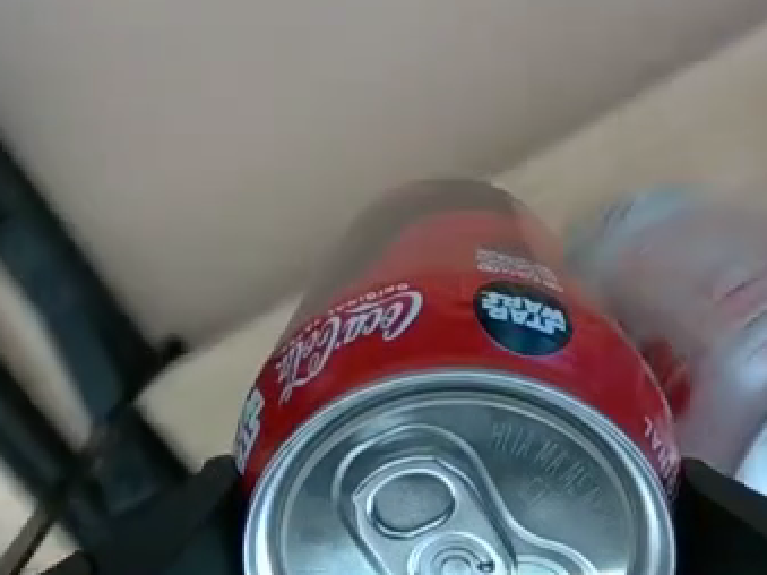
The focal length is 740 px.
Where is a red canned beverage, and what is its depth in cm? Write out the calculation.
Position in the image: (460, 458)
Endpoints: (236, 456), (675, 456)
Apparent size = 675 - 236 = 439 px
True size: about 5.5 cm
Depth = focal length * true size / apparent size = 740 * 5.5 / 439 = 9.3 cm
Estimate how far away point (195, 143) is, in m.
0.276
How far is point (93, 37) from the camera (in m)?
0.258
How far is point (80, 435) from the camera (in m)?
0.295
